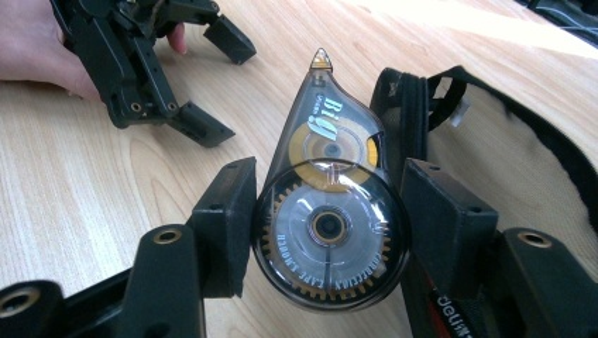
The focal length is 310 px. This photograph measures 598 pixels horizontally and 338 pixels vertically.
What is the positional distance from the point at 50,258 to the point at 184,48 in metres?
0.17

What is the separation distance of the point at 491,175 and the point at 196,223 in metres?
0.24

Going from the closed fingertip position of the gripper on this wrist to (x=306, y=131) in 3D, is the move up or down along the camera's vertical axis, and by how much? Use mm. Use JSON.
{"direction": "up", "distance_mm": 20}

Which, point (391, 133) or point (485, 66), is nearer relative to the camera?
point (391, 133)

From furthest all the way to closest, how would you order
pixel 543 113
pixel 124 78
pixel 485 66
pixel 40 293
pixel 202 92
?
pixel 485 66
pixel 543 113
pixel 202 92
pixel 124 78
pixel 40 293

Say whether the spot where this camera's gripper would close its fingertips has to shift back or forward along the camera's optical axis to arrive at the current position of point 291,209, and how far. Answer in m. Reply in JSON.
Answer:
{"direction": "back", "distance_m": 0.026}

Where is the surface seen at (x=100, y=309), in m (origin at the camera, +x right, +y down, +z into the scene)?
(-0.042, 0.030, 0.065)

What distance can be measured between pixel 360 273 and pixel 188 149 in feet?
0.57

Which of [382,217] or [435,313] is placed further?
[435,313]

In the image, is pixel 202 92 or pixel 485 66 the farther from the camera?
pixel 485 66

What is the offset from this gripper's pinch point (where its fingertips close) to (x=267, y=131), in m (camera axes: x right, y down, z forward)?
(-0.033, -0.038, 0.125)

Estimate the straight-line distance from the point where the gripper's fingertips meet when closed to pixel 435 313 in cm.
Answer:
6.9

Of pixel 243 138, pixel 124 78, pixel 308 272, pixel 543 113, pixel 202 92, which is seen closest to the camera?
pixel 308 272

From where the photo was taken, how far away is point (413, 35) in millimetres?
328

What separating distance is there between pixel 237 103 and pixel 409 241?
196 millimetres

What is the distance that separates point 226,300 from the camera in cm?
17.1

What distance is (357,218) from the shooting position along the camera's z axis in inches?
3.35

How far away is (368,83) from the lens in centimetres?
27.8

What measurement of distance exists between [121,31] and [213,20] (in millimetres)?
88

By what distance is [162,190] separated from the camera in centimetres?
20.2

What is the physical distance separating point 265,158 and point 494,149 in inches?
7.41

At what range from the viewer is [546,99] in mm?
294

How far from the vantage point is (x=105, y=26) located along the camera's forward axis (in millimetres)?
164

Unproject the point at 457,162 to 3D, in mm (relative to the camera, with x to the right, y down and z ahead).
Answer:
(126, -5, 240)

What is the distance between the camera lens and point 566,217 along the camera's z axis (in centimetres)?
22.3

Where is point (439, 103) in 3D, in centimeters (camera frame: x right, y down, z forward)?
(10.4, -4.8, 22.3)

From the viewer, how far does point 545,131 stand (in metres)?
0.16
